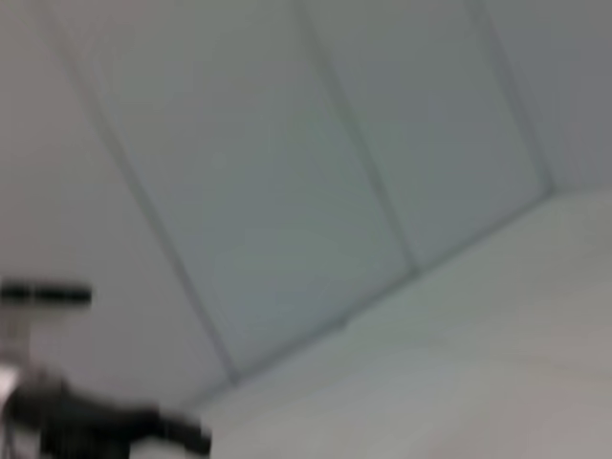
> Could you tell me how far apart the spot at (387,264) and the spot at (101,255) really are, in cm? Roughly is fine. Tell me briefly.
distance from the spot at (387,264) to the spot at (101,255) is roughly 47 cm
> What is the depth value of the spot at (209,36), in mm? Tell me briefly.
The camera sees the spot at (209,36) at a depth of 860 mm.
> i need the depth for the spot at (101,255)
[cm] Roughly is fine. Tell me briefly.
Measured from the camera, the spot at (101,255) is 81 cm away.
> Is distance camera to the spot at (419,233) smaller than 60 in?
Yep.
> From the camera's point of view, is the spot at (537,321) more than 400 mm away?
Yep.
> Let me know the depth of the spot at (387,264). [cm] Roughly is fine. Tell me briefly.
From the viewpoint of this photo, the spot at (387,264) is 101 cm away.
